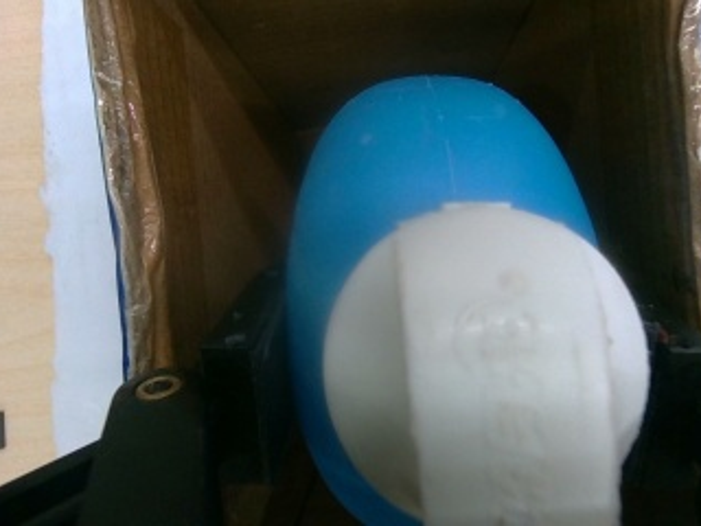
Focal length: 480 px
Q: Which sits in front relative to the camera, point (533, 47) or point (662, 49)?
(A) point (662, 49)
(B) point (533, 47)
A: (A) point (662, 49)
Q: Give me the range from the camera to point (621, 69).
(A) 6.8 inches
(B) 1.8 inches
(C) 3.5 inches
A: (C) 3.5 inches
Q: Depth reading at point (669, 121)?
(A) 4.4 inches
(B) 3.0 inches
A: (B) 3.0 inches
Q: Tell me which of point (185, 399) and point (88, 136) sits nearer to the lens.
(A) point (185, 399)
(B) point (88, 136)
A: (A) point (185, 399)
Q: Can you estimate how far point (621, 69) is from point (533, 47)?
(A) 1.1 inches
(B) 2.0 inches
(C) 3.7 inches
A: (B) 2.0 inches
Q: How far off is point (95, 31) from whoever took this picture?
(A) 5.9 inches
(B) 3.2 inches
(C) 1.7 inches
A: (B) 3.2 inches
